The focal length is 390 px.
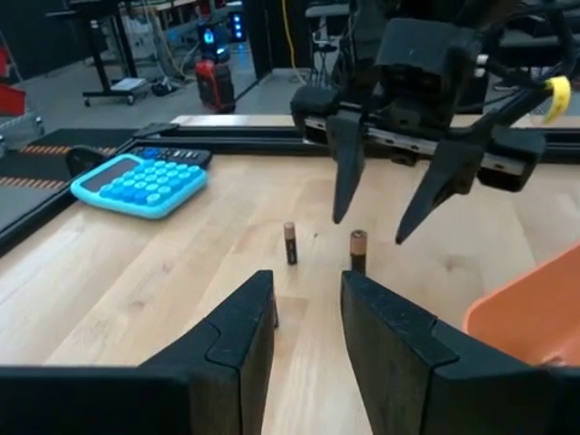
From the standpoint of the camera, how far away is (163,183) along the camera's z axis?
480 millimetres

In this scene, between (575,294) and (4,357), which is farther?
(4,357)

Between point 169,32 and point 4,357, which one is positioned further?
point 169,32

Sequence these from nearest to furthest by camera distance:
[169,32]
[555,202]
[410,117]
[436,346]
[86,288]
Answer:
[436,346] < [410,117] < [86,288] < [555,202] < [169,32]

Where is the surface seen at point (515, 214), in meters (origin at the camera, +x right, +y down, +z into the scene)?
(0.235, -0.003, 0.415)

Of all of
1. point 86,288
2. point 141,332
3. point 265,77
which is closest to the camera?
point 141,332

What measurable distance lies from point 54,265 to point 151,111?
3666 millimetres

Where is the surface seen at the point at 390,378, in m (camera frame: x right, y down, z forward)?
(0.019, 0.030, 0.073)

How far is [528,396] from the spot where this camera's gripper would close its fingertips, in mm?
72

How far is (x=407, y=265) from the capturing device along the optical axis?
36.0 cm

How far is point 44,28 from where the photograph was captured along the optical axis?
4.389 metres

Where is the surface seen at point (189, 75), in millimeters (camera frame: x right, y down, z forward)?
(-1247, -1747, 4781)

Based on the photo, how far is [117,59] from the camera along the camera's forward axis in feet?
15.851

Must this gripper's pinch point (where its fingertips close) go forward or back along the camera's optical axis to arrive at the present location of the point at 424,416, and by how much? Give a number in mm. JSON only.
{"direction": "back", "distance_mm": 48}

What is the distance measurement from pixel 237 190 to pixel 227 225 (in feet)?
0.265

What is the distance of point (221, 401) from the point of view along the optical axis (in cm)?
4.5

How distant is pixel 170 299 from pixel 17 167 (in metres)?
3.200

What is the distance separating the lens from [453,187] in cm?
30.1

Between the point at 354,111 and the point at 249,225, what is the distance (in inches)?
7.25

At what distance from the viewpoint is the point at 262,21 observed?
13.028 ft

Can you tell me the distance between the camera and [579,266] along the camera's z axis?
0.250 metres

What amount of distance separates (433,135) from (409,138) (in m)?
0.019

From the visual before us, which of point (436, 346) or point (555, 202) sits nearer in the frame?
point (436, 346)

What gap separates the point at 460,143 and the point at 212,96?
350.5 cm

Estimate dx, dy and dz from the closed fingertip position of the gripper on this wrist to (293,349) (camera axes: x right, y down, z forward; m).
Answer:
(-0.005, 0.078, 0.181)

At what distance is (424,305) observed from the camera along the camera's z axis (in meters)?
0.319

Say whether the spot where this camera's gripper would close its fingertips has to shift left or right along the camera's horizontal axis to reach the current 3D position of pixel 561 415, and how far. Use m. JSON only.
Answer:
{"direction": "right", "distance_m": 0.019}
